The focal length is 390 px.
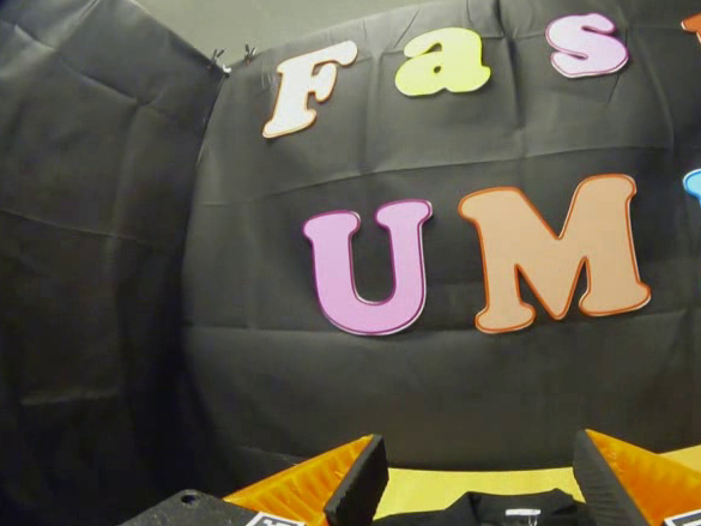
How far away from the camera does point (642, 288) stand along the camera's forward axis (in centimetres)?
50.1

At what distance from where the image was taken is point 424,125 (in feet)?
2.466

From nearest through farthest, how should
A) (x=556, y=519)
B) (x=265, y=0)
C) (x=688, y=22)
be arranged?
1. (x=556, y=519)
2. (x=688, y=22)
3. (x=265, y=0)

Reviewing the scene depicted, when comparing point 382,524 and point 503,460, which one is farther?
point 503,460

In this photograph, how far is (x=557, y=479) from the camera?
501mm

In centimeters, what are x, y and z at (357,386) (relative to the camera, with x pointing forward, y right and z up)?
(74.4, 0.1, -28.3)

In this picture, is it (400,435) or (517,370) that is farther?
(400,435)

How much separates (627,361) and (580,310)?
5.50 inches

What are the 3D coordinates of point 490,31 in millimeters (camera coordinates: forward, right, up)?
(708, 281, 634)

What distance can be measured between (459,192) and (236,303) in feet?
1.983

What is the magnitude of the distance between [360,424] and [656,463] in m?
0.730

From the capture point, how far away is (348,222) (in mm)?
801

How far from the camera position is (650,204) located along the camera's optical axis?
50.2cm

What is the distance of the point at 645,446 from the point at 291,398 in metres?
0.746

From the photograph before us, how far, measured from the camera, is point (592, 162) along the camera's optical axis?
56.3 centimetres

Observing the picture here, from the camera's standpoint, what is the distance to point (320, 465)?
12.0cm

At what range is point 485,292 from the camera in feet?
2.107

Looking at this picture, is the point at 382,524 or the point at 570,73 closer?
the point at 382,524

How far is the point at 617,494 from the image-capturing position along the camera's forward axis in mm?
68

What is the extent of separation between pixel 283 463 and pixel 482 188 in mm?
843

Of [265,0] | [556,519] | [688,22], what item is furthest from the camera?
[265,0]

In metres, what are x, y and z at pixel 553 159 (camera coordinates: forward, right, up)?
(0.604, 0.364, 0.222)

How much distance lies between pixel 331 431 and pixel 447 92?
876mm
